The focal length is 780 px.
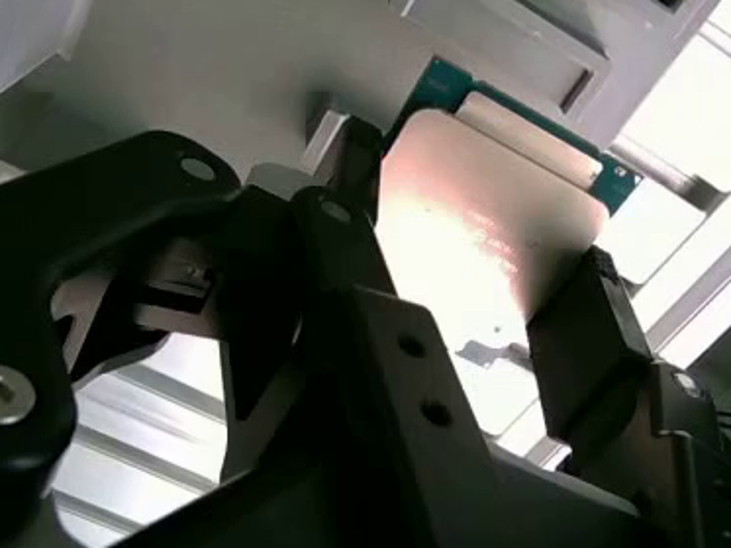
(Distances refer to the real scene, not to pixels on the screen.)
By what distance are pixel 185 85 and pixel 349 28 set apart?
0.159 feet

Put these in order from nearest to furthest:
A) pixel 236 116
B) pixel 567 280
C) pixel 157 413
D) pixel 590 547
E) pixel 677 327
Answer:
pixel 590 547
pixel 567 280
pixel 236 116
pixel 677 327
pixel 157 413

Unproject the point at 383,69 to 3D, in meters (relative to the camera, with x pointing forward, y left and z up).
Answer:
(0.210, -0.005, 0.055)

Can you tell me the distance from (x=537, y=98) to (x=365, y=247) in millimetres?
117

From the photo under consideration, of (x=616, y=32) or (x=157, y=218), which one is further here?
(x=616, y=32)

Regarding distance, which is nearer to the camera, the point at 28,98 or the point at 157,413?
the point at 28,98

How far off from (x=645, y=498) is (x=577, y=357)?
44 millimetres

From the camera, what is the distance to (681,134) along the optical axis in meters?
0.222

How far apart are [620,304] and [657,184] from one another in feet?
0.354

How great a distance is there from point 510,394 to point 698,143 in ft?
0.356

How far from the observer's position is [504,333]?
158mm

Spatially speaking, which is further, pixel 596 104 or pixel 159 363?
pixel 159 363

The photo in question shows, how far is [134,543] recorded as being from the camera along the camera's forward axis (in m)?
0.064

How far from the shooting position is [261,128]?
22.1 centimetres

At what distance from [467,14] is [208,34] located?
0.069 metres

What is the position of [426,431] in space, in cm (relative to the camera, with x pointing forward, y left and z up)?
(7.6, -0.6, -1.6)

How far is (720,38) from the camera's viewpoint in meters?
0.207

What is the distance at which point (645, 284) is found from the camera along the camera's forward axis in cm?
25.1

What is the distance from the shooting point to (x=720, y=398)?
134.4 centimetres

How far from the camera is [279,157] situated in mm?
225

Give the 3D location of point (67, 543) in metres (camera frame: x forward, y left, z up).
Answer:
(0.068, 0.026, -0.023)

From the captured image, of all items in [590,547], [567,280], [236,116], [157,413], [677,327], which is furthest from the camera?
[157,413]

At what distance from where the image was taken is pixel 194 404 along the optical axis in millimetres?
289
